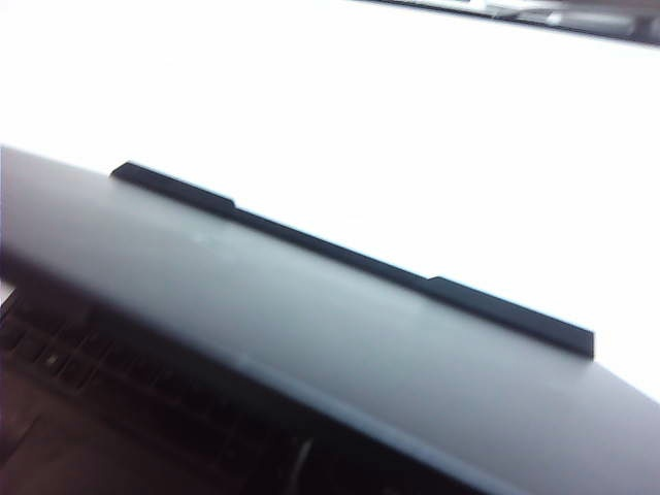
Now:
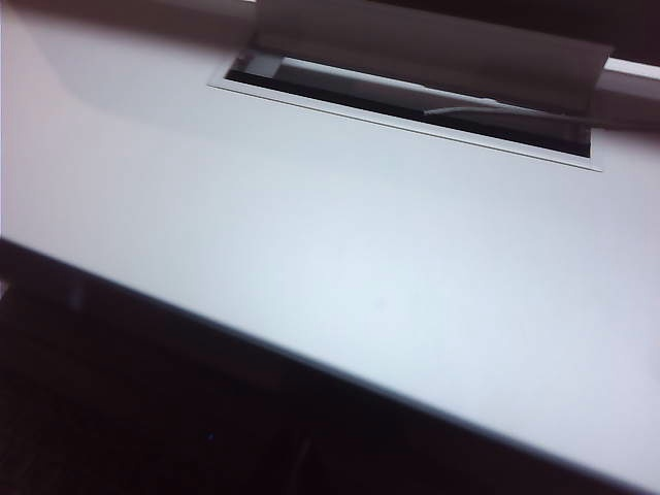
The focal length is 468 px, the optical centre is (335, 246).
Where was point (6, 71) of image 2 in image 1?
out of view
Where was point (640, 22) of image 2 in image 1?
out of view
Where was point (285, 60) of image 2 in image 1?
out of view
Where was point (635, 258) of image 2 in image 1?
out of view
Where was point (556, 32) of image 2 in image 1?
out of view
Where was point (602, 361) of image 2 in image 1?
out of view
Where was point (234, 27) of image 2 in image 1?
out of view
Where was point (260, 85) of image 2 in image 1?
out of view
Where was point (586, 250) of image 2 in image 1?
out of view
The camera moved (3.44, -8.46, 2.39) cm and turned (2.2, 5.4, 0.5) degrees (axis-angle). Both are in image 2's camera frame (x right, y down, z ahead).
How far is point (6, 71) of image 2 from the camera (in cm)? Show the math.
Match in image 1: out of view, so can't triangulate
Depth by eye ≈ 50.6 cm
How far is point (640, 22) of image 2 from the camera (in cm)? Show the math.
Match in image 1: out of view, so can't triangulate
Depth by eye ≈ 44.4 cm
